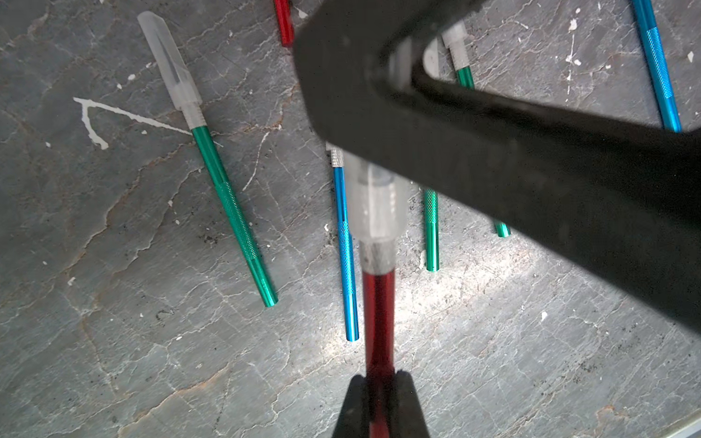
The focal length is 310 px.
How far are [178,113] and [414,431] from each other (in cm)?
17.1

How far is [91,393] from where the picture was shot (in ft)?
0.61

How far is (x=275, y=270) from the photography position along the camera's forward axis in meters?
0.18

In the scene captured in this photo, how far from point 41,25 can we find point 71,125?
0.04m

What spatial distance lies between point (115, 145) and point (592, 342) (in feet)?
1.00

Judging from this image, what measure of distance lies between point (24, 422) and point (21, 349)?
3.9 centimetres

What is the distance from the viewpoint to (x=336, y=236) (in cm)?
18.2

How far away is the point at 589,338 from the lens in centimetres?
20.0

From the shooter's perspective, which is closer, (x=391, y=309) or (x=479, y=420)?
(x=391, y=309)

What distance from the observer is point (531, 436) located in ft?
0.68

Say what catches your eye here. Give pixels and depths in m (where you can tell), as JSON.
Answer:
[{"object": "translucent protective cap", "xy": [377, 208]}, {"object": "red carving knife", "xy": [377, 308], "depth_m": 0.077}, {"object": "table", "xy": [127, 387], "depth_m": 0.187}]

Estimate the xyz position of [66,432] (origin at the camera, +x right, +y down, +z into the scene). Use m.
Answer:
(-0.153, 0.108, 0.188)

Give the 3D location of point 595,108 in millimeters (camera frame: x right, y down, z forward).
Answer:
(151, -64, 180)

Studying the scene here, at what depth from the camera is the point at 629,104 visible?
0.18m

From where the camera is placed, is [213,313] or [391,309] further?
[213,313]

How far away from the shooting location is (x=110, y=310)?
0.18m

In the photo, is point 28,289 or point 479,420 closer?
point 28,289

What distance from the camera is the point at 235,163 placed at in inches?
6.87
